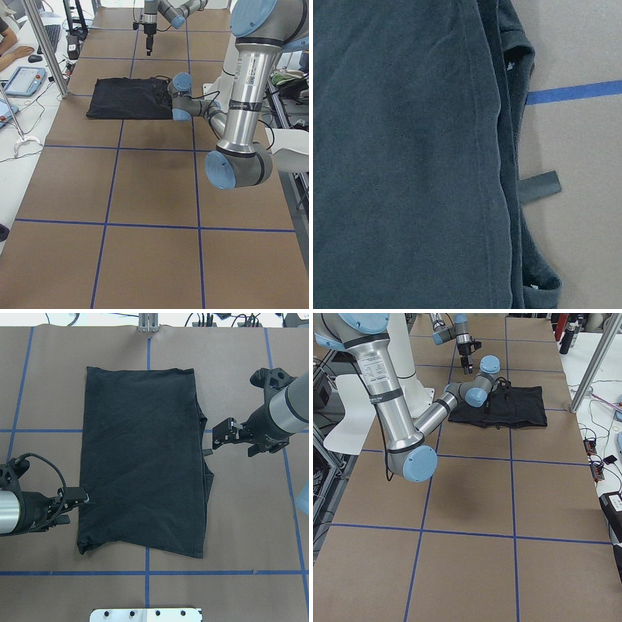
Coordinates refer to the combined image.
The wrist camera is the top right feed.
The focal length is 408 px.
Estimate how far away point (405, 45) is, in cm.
34.5
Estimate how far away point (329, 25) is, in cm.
37.0
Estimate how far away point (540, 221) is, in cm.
31.2
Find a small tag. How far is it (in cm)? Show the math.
Pixel: (538, 185)
Edges: (519, 193), (558, 180)
Apparent size = sqrt((558 - 519)^2 + (193 - 180)^2) = 41 px
Actual size: about 3.1 cm
Depth = focal length * actual size / apparent size = 408 * 3.1 / 41 = 30.8 cm
